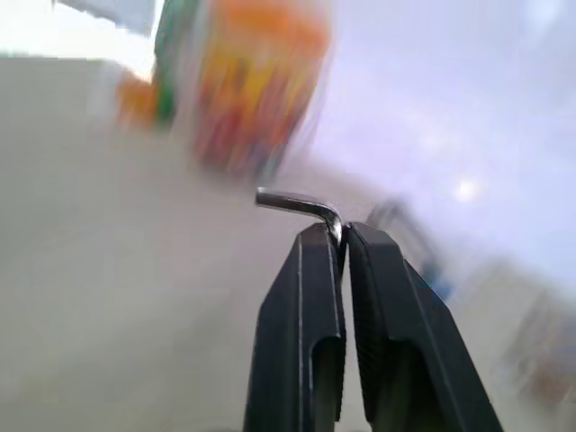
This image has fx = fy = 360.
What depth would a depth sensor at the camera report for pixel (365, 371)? 69 mm
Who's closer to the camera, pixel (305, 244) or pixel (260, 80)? pixel (305, 244)
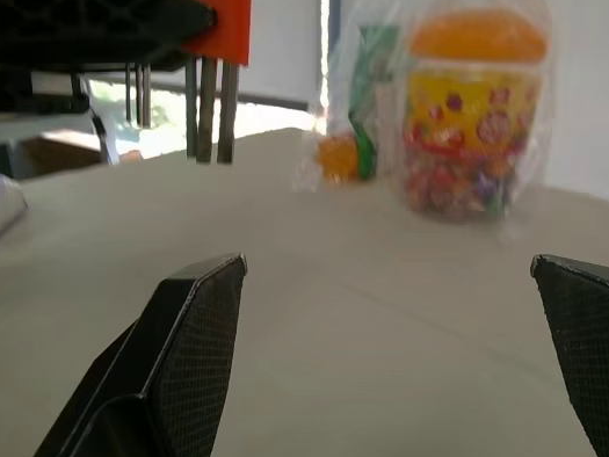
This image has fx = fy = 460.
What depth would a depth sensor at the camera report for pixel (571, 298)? 84 mm
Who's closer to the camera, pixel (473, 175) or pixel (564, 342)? pixel (564, 342)
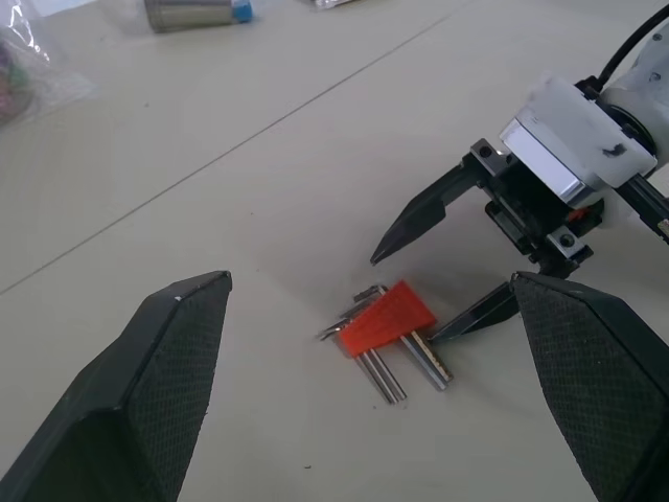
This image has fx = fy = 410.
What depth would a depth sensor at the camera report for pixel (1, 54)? 341 mm
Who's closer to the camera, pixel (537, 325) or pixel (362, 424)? pixel (537, 325)
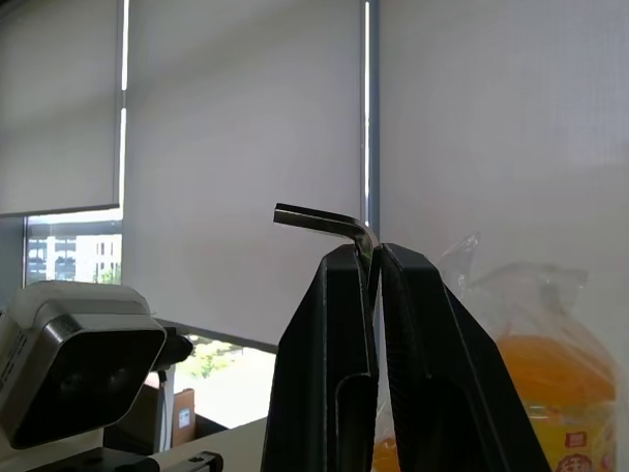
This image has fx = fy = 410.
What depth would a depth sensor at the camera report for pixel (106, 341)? 125 mm
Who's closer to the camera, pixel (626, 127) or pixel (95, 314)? pixel (95, 314)
